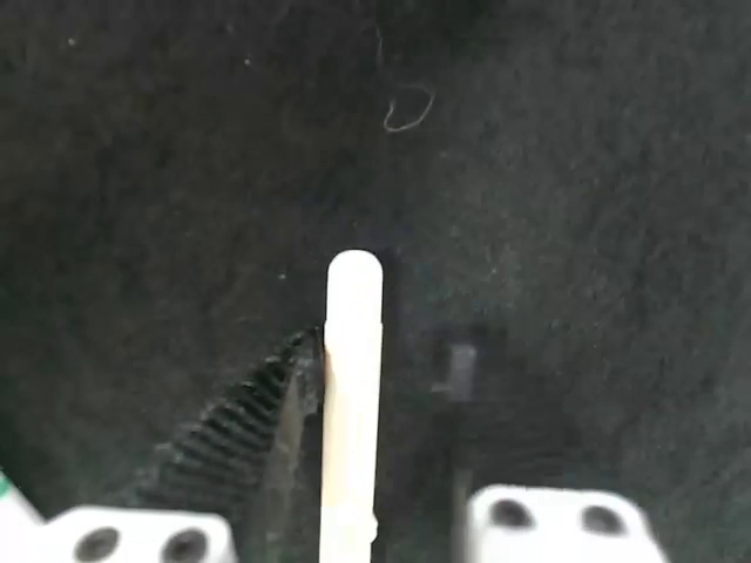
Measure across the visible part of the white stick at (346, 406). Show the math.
Physical size ≈ 1.3 cm
Edges: (322, 406), (377, 407)
Size in pixels = √((377 − 322)² + (407 − 406)²) = 55 px
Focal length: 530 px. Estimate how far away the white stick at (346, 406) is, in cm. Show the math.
Depth = focal length × physical size / size in pixels = 530 × 1.3 / 55 = 12.5 cm
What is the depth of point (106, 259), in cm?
11.5
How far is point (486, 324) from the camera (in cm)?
13.1
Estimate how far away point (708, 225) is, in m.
0.130
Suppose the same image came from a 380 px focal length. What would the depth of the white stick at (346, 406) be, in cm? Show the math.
Depth = focal length × physical size / size in pixels = 380 × 1.3 / 55 = 9.0 cm
